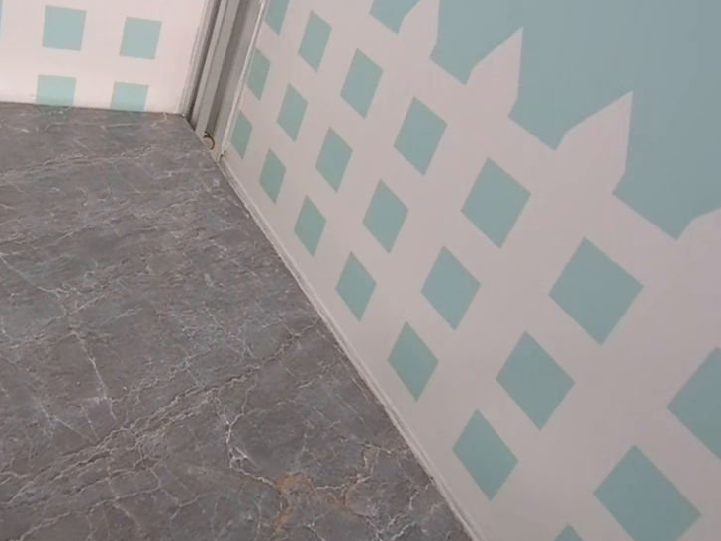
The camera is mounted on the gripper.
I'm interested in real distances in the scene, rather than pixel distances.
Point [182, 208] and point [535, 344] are 22.5 cm apart.
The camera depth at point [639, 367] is 30.5 cm.
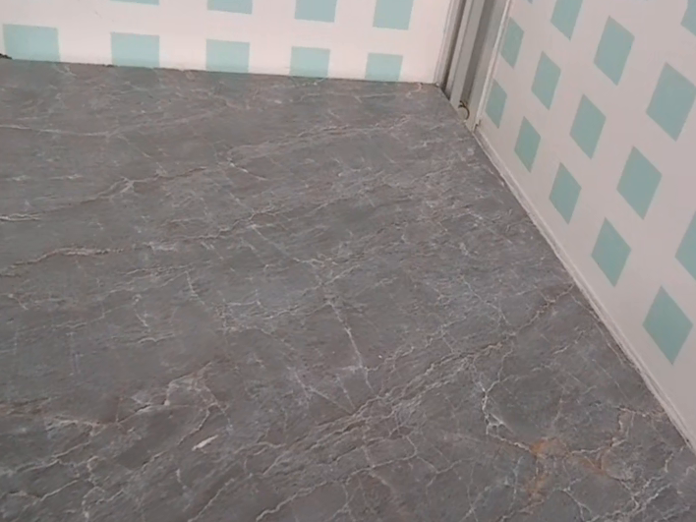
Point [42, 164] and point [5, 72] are 10.9 cm apart.
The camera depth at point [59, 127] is 40.9 cm.
